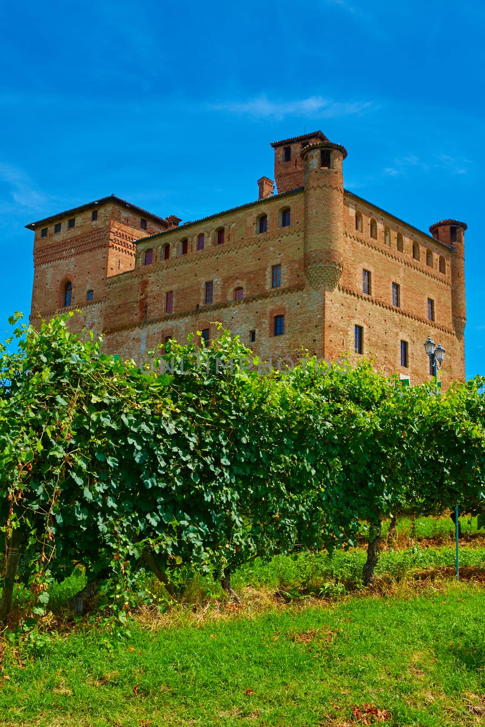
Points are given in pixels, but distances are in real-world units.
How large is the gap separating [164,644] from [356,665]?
5.30 feet

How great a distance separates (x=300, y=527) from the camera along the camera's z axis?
7926 millimetres

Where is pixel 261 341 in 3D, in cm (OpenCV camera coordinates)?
(87, -99, 2995)

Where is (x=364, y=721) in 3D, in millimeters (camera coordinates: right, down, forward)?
(862, 2532, 4629)

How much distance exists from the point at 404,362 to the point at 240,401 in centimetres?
2613

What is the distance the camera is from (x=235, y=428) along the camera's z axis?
6949mm

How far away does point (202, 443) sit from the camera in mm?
6688

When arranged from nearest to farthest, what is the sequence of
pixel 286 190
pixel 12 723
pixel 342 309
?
pixel 12 723 < pixel 342 309 < pixel 286 190

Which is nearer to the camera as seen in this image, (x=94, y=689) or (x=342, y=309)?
(x=94, y=689)

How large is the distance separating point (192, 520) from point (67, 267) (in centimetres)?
3618

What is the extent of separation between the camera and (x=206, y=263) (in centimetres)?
3344

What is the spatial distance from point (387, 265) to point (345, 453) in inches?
988

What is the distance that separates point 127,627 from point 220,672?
41.8 inches

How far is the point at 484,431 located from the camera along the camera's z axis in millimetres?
9992

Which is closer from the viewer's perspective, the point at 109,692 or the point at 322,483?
the point at 109,692

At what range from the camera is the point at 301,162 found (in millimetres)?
35062

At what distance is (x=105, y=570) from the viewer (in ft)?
20.1

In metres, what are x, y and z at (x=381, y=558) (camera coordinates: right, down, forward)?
(1.98, 2.79, 9.37)

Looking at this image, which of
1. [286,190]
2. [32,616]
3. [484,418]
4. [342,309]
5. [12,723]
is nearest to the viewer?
[12,723]

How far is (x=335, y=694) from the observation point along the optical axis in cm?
496

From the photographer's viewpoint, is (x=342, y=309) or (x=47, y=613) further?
(x=342, y=309)

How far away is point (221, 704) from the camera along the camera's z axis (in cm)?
479

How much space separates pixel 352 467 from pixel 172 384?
2.89m
